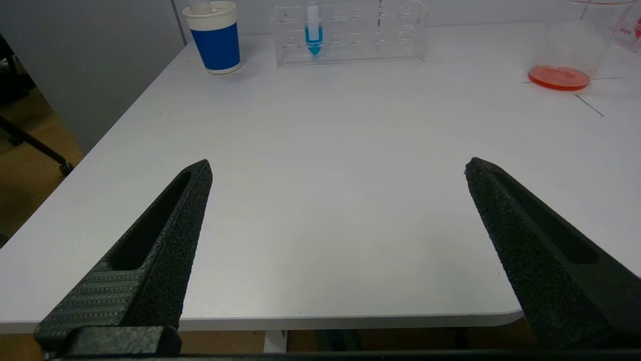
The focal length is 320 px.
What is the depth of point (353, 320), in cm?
21.6
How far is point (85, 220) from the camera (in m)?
0.29
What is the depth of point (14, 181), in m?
1.61
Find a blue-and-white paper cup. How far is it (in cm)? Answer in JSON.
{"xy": [212, 26], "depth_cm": 46.4}
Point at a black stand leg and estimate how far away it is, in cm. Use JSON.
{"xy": [21, 137], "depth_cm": 153.1}
